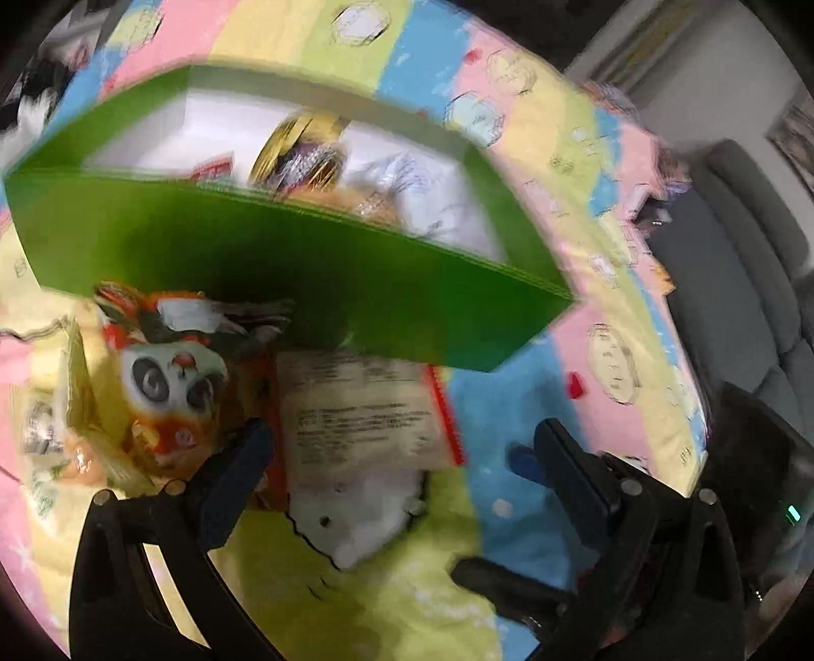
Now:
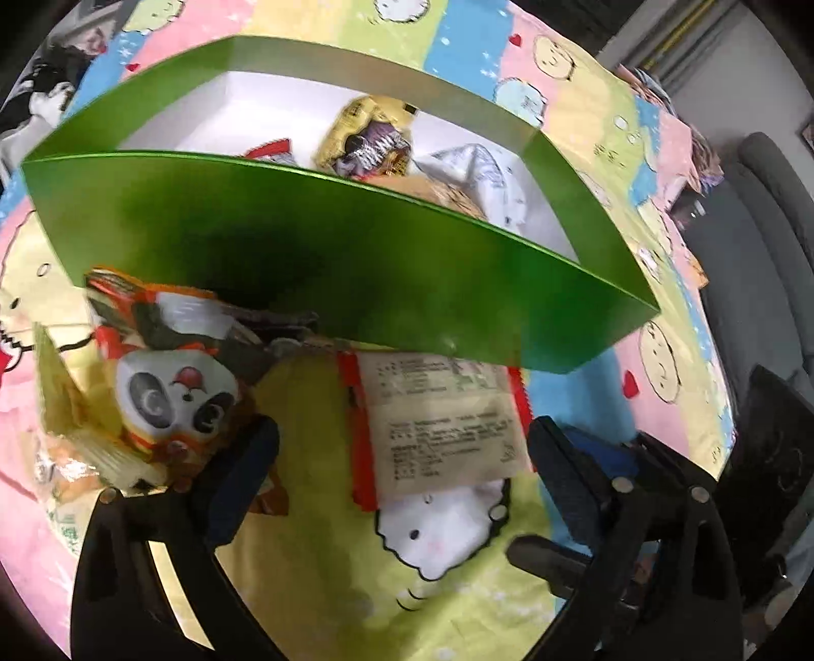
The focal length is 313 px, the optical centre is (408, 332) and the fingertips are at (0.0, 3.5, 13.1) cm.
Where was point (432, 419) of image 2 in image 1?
[338, 407]
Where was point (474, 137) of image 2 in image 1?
[410, 148]
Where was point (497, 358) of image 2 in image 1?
[419, 356]
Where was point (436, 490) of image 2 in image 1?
[346, 478]
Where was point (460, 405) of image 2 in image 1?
[366, 395]
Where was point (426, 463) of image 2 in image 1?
[331, 449]
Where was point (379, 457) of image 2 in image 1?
[288, 443]
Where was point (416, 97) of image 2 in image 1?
[353, 112]
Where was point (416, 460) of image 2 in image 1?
[322, 446]
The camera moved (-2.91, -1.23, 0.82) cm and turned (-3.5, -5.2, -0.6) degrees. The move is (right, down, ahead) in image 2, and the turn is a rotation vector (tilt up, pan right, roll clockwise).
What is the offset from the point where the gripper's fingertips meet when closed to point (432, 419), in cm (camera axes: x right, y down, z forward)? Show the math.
Same point in image 1: (338, 407)
Lens distortion: small
Without the rotation = (338, 407) rotated by (3.5, 5.2, 0.6) degrees = (367, 385)
Disparity in x = 367 - 432 = -65 px
Pixels from centre = 367 - 408 = -41 px
Depth = (focal length × move right - pixels from centre × move ahead) / disparity = (313 × (-2.91) - (-41) × 0.82) / (-65) = (-910.83 - (-33.62)) / (-65) = -877.21 / (-65) = 13.5 cm
Right of the camera ≈ 1.1 cm
Down from the camera ≈ 3.9 cm
From the fingertips = (right, down, depth) - fingertips = (1.1, 3.9, 13.5) - (0.0, 3.5, 13.1) = (1.1, 0.4, 0.4) cm
Would the fingertips close on that exact spot? yes
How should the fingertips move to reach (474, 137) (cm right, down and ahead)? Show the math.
Same point in image 1: (410, 148)
Lens distortion: too large to triangulate
Depth by eye ≈ 21.6 cm
Right of the camera ≈ 5.4 cm
Down from the camera ≈ -16.0 cm
From the fingertips = (right, down, depth) - fingertips = (5.4, -16.0, 21.6) - (0.0, 3.5, 13.1) = (5.4, -19.5, 8.5) cm
Would the fingertips close on that exact spot? no
